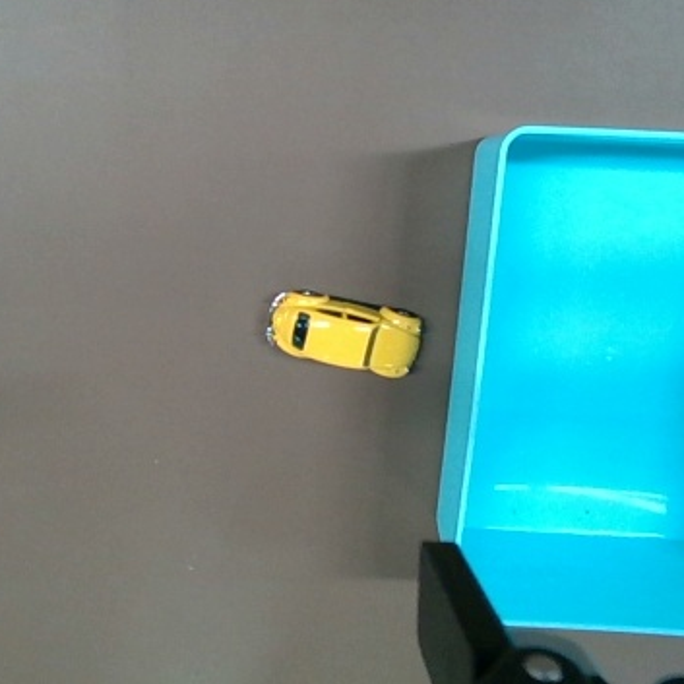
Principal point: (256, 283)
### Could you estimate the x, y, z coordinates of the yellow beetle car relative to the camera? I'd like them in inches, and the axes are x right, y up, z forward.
(2.5, -1.4, 20.3)

